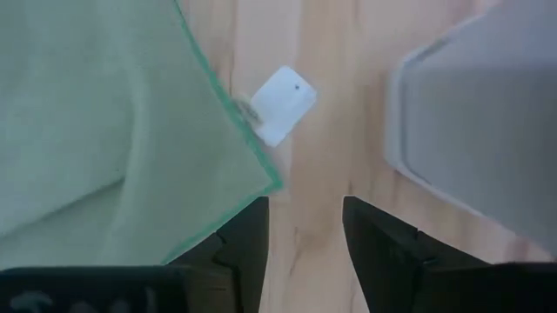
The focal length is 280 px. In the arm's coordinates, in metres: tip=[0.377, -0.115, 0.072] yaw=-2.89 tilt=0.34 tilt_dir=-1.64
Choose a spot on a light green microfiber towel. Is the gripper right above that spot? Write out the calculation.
Light green microfiber towel: pixel (136, 165)
Where the gripper would land: (279, 179)
Offset right in the image ≈ -0.095 m
Offset up in the image ≈ 0.010 m
Image right, in the arm's axes = (cos(yaw), sin(yaw)) = (cos(-2.89), sin(-2.89)) = (-0.969, -0.249)
Image up, in the arm's axes = (-sin(yaw), cos(yaw)) = (0.249, -0.969)
Move = offset right * image right + offset up * image up = -0.095 * (-0.969, -0.249) + 0.010 * (0.249, -0.969) = (0.095, 0.014) m
Target = tip + move = (0.377, -0.115) + (0.095, 0.014) = (0.472, -0.101) m
Distance to move = sqrt(0.095^2 + 0.014^2) = 0.096 m
Lined up (within 0.02 m)? 0.096 >= 0.02, so no
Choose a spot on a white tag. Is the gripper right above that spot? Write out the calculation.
White tag: pixel (285, 98)
Where the gripper would land: (279, 179)
Offset right in the image ≈ 0.003 m
Offset up in the image ≈ 0.057 m
Image right, in the arm's axes = (cos(yaw), sin(yaw)) = (cos(-2.89), sin(-2.89)) = (-0.969, -0.249)
Image up, in the arm's axes = (-sin(yaw), cos(yaw)) = (0.249, -0.969)
Move = offset right * image right + offset up * image up = 0.003 * (-0.969, -0.249) + 0.057 * (0.249, -0.969) = (0.011, -0.056) m
Target = tip + move = (0.377, -0.115) + (0.011, -0.056) = (0.388, -0.171) m
Distance to move = sqrt(0.011^2 + (-0.056)^2) = 0.057 m
Lined up (within 0.02 m)? 0.057 >= 0.02, so no
